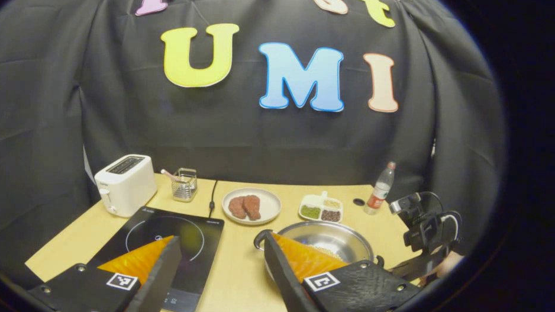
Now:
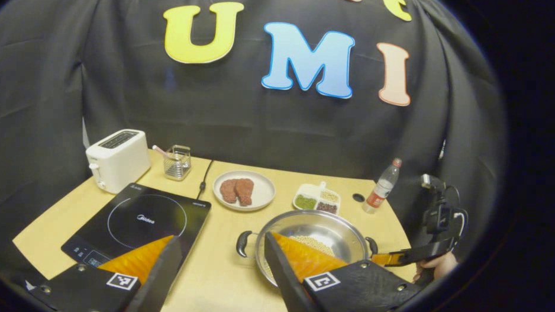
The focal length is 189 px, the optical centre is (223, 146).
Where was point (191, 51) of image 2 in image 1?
[191, 74]
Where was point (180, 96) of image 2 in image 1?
[182, 119]
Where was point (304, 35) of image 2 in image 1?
[296, 53]
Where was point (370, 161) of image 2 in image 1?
[366, 167]
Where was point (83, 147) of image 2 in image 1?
[85, 173]
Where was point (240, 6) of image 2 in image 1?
[236, 27]
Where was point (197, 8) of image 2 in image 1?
[194, 30]
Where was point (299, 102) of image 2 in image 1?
[295, 119]
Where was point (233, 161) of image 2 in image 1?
[238, 180]
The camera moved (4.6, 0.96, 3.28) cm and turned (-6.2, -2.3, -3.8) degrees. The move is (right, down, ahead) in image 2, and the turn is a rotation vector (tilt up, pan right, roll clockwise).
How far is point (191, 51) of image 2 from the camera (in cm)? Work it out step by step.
In image 1: (191, 74)
Lens distortion: too large to triangulate
Estimated depth ≈ 68.9 cm
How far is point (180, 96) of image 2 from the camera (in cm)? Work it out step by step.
In image 1: (182, 119)
Lens distortion: too large to triangulate
Estimated depth ≈ 79.5 cm
